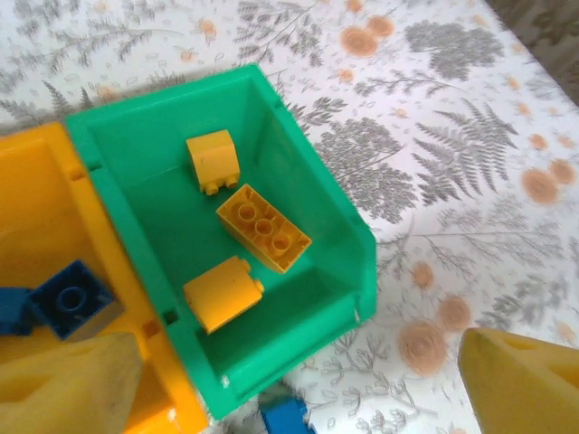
In the photo, the yellow lego @ (272, 239) is found to the left of the gripper.
The forward distance from the fingertips along the gripper's pointing direction to the yellow lego @ (272, 239) is 14.5cm.
